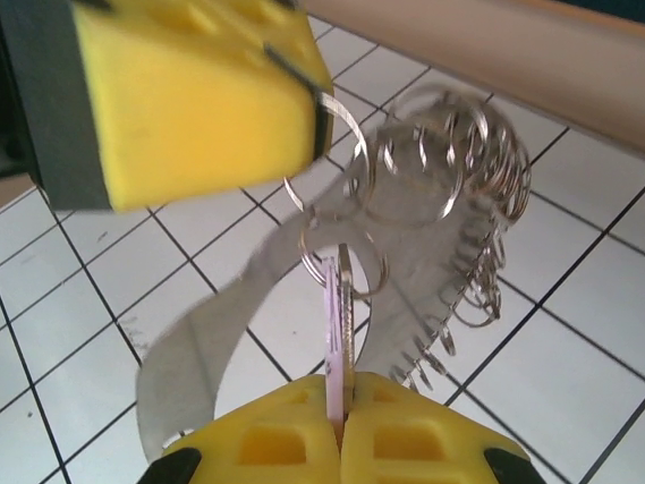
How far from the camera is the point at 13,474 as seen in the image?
0.41m

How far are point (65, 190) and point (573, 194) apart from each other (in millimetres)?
458

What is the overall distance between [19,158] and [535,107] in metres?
0.54

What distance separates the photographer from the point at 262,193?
1.764 ft

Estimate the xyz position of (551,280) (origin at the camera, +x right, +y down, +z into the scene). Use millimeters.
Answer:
(204, 34, 394)

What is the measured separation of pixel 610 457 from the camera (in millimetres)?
313

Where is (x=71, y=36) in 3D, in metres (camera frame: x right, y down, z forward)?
(-0.040, -0.033, 0.071)

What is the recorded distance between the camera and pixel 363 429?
68mm

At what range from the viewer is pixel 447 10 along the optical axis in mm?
541

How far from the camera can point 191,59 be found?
0.07 m

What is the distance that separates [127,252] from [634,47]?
570mm

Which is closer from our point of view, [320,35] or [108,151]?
[108,151]

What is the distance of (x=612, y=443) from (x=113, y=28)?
0.39 metres

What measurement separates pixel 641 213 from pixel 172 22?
46.3 centimetres

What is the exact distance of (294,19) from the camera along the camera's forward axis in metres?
0.10

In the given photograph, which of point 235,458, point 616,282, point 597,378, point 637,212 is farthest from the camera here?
point 637,212

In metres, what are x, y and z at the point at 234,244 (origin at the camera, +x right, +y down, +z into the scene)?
(-0.099, 0.002, 0.503)

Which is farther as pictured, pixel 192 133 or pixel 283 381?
pixel 283 381

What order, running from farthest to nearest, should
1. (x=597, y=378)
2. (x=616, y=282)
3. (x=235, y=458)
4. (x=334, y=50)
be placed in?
1. (x=334, y=50)
2. (x=616, y=282)
3. (x=597, y=378)
4. (x=235, y=458)

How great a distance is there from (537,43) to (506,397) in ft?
1.22

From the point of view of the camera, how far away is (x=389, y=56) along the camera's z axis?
2.061 ft

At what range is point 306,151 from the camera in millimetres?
80

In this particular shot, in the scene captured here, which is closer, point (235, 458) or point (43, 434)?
point (235, 458)
